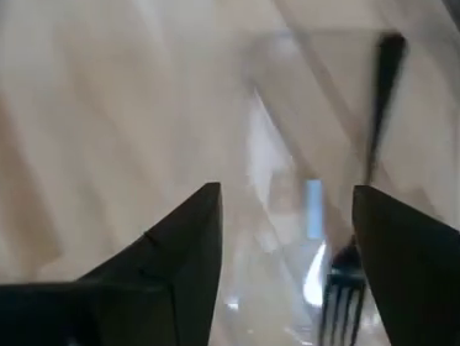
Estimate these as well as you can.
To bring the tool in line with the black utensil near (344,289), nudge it right.
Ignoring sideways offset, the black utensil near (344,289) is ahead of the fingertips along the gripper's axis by eleven centimetres.
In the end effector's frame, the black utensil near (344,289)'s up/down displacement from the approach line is thirteen centimetres down.
